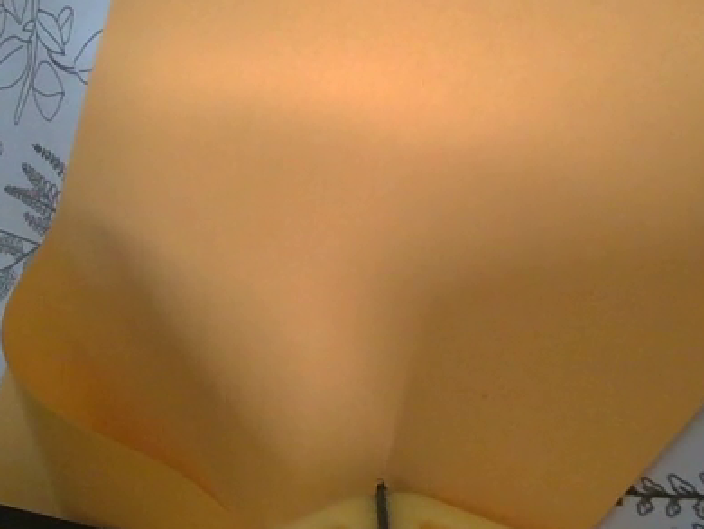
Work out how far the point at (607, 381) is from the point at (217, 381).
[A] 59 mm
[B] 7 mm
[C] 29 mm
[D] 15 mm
[A]
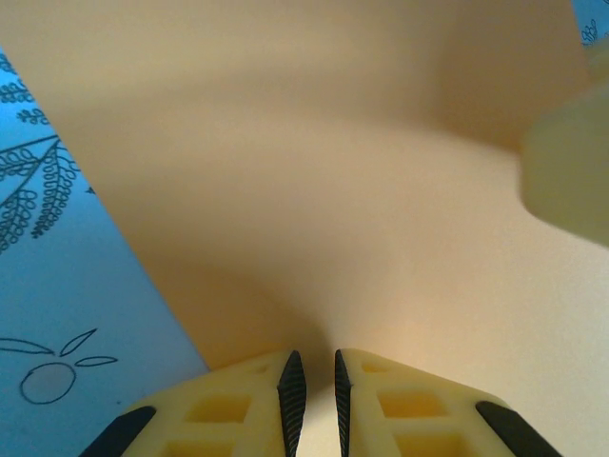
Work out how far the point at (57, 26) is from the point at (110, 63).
9 mm.
